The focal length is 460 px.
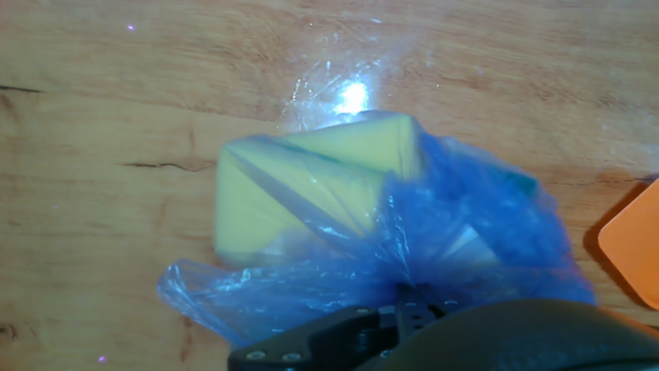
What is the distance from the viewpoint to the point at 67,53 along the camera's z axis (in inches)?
17.32

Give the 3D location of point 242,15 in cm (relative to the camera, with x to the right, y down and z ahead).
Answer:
(-8.6, -15.8, 43.0)

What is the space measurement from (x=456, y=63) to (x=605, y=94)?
13.3 cm

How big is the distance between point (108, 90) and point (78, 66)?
3.7cm

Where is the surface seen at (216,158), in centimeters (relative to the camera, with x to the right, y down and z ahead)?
(-11.1, -2.7, 43.4)

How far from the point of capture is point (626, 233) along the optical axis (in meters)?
0.407

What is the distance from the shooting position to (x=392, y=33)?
0.423m

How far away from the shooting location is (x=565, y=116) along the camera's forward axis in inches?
16.36

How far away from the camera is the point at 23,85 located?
0.443m

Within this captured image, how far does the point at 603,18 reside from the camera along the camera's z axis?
16.25 inches

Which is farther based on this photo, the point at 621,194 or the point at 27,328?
the point at 27,328

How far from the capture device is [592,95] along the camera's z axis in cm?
41.4

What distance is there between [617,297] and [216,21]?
43.9 cm

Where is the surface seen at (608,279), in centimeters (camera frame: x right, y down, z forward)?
(24.1, 8.2, 41.5)

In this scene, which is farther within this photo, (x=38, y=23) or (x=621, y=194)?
(x=38, y=23)

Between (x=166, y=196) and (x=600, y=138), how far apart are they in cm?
39.7

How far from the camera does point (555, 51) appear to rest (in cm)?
41.5

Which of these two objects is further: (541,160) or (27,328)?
(27,328)

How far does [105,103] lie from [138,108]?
0.032 metres

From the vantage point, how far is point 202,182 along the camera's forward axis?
434 mm

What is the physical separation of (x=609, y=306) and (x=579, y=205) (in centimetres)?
9.4
